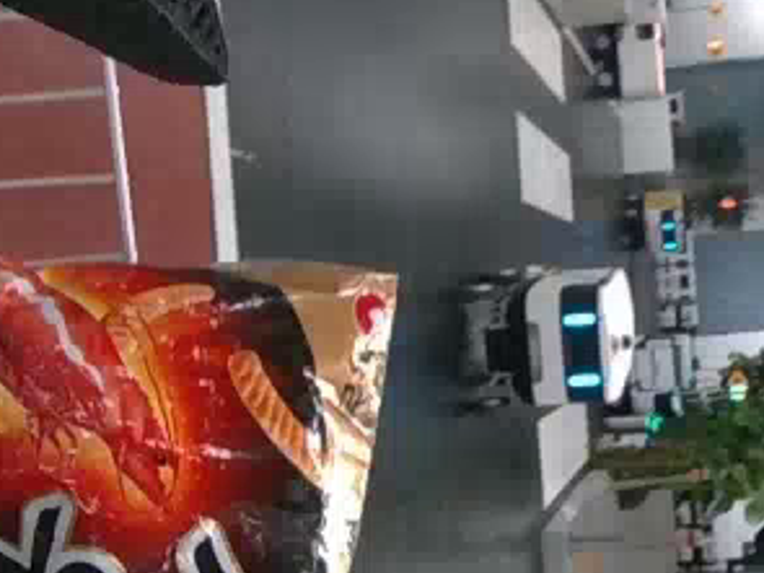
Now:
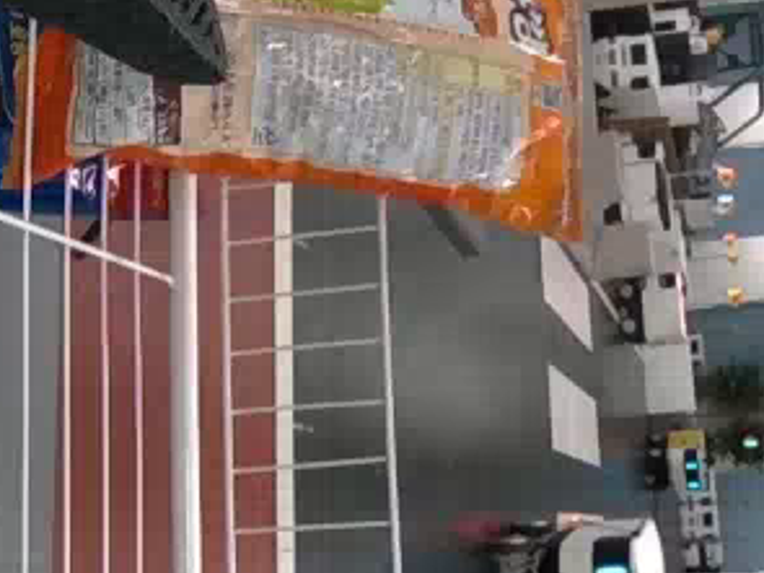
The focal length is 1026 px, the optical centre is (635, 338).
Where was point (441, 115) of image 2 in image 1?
out of view
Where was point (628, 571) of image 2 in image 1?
[595, 318]
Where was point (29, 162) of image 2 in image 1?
out of view
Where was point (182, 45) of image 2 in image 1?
on the gripper
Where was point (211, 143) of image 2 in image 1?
out of view
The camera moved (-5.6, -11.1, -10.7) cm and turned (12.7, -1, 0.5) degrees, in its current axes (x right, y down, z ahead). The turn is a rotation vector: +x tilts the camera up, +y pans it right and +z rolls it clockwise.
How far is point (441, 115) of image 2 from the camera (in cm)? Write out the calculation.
In image 1: out of view, so can't triangulate
Depth by eye ~ 42.5 cm
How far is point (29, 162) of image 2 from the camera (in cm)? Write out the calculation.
In image 1: out of view, so can't triangulate
Depth by eye ~ 38.1 cm
